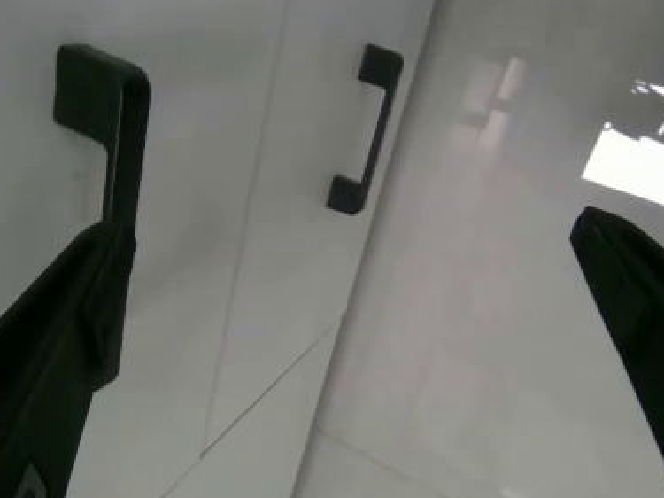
Say the depth of point x=631, y=140. Round it. Spell it out.

Forty-eight centimetres.

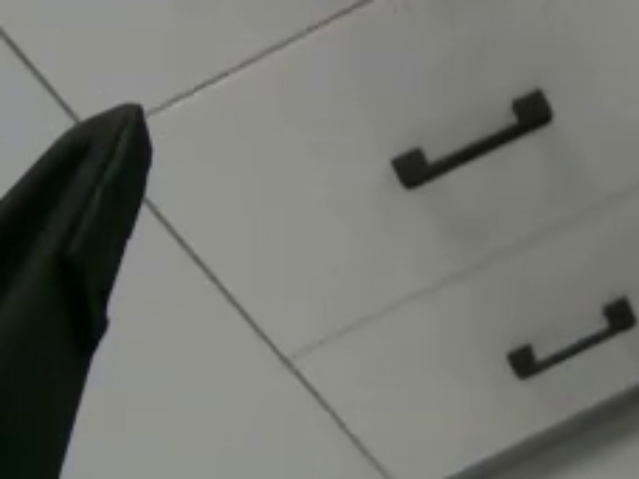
Say the depth of point x=415, y=35. Round it. Spell it out.

Fifty-two centimetres.

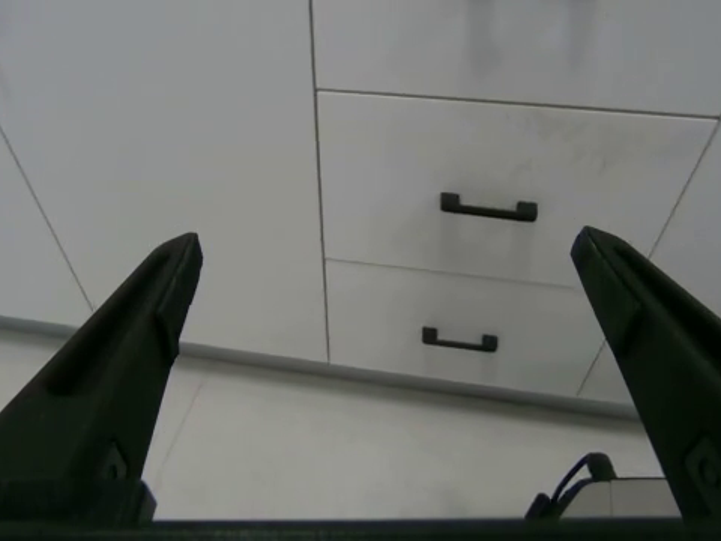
Say the depth of point x=14, y=23. Round it. Spell it out.

Fifty centimetres.

